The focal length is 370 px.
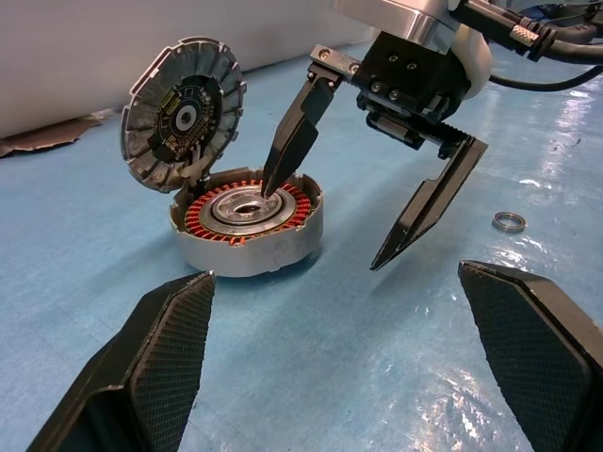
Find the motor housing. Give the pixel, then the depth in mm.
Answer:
(247, 227), 213 mm

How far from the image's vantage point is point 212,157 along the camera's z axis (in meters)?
0.248

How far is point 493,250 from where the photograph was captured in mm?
234

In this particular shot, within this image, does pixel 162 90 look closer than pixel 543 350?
No

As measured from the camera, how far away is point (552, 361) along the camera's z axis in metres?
0.067

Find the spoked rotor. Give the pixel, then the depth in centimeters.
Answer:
(242, 203), 23.3 centimeters

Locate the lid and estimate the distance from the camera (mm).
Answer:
(182, 116), 215 mm

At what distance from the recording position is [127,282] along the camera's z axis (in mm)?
219

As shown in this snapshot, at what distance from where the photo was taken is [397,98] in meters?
0.177

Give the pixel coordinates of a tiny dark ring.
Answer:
(508, 220)

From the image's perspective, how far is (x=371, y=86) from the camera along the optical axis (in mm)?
181

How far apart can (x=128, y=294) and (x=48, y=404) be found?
66 millimetres

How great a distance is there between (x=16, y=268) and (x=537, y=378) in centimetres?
28.2

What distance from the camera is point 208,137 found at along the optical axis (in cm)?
23.9

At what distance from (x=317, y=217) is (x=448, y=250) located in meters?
0.087

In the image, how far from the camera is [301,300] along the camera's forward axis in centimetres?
20.4

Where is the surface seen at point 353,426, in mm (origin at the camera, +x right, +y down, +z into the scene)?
(21, 77, 146)

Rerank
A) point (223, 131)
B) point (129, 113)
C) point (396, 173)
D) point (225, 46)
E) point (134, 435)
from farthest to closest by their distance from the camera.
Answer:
point (396, 173)
point (223, 131)
point (225, 46)
point (129, 113)
point (134, 435)

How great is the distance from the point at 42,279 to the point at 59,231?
59 mm

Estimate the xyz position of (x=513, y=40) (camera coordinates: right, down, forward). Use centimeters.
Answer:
(7.4, -6.6, 12.8)

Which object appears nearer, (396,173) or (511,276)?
(511,276)
